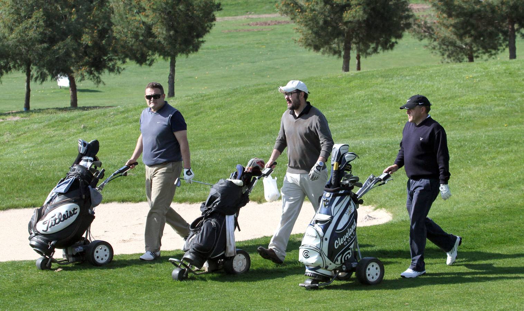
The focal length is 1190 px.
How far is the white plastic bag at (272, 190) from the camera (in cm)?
1445.3
